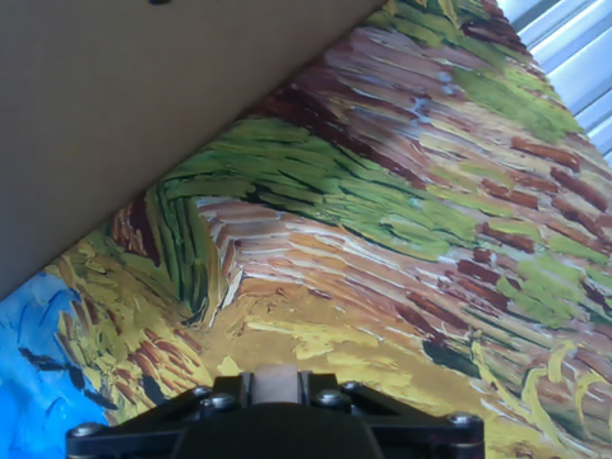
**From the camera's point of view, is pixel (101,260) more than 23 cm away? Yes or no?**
Yes

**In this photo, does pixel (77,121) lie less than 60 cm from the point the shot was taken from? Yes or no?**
Yes

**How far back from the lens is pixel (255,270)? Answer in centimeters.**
46.5 cm

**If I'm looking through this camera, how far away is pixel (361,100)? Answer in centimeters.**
45.1 cm

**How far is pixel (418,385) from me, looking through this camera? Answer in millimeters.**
476 mm

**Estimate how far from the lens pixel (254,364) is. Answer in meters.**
0.471 m

